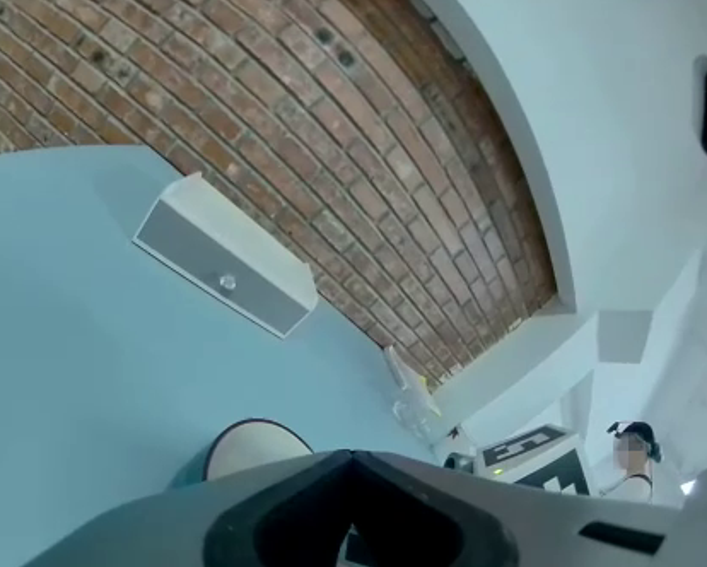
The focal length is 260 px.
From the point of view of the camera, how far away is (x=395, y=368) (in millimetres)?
736

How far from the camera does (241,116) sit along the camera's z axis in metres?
0.496

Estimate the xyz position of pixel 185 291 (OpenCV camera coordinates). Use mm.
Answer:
(-199, 4, 274)

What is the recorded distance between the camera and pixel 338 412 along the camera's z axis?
0.349 metres

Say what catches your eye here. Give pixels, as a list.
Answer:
- cup (255,444)

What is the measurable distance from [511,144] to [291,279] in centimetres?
70.5

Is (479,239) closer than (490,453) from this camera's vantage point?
No

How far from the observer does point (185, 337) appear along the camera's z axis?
226 millimetres

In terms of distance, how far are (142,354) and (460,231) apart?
2.481ft

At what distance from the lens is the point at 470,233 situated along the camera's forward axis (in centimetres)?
72.8

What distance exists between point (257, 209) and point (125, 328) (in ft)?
1.511

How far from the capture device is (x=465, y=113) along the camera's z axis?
58.3cm

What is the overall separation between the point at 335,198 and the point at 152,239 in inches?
16.98

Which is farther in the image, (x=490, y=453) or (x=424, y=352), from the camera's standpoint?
(x=424, y=352)

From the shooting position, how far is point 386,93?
0.536 meters

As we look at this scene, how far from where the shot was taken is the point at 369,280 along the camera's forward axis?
723mm

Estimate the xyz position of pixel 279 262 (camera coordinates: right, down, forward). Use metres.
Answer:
(-0.110, -0.033, 0.379)

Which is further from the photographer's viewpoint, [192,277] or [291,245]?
[291,245]
